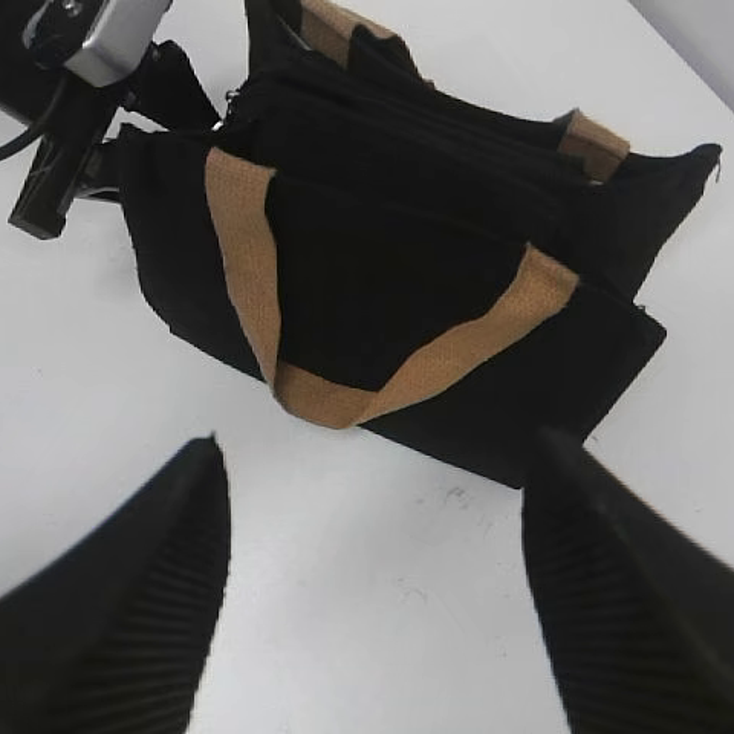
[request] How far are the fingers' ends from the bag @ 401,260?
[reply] Estimated at 194 millimeters.
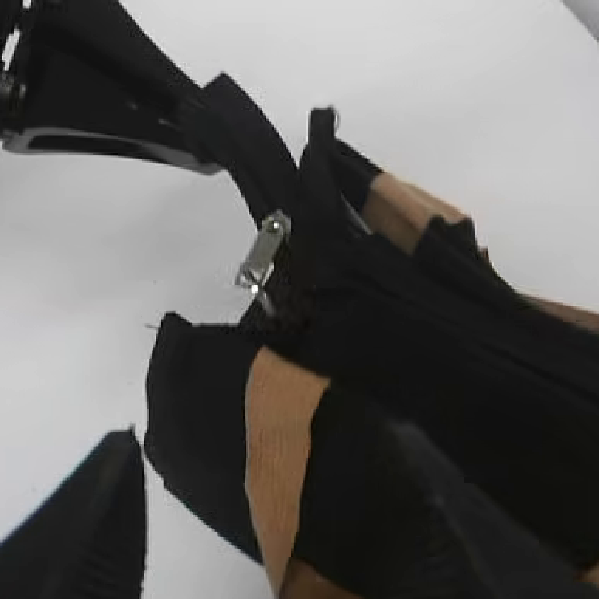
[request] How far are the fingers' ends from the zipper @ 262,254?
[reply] Estimated at 155 millimeters.
